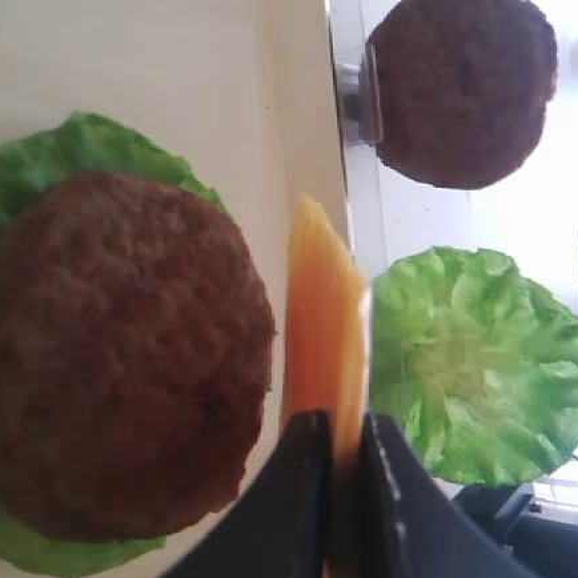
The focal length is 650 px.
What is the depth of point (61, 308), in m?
0.14
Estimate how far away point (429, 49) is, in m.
0.29
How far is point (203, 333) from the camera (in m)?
0.17
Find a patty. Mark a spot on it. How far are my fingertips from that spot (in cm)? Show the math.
Where the fingertips would meet: pixel (344, 441), depth ≈ 12.1 cm
Patty: pixel (113, 353), depth ≈ 15.1 cm
Forward = object depth - fingertip depth = 15.1 - 12.1 = 3.0 cm
Right of the fingertips ≈ -5.3 cm
Down from the fingertips ≈ -1.4 cm
Total distance = sqrt(forward^2 + right^2 + down^2) = sqrt(3.0^2 + (-5.3)^2 + (-1.4)^2) = 6.2 cm
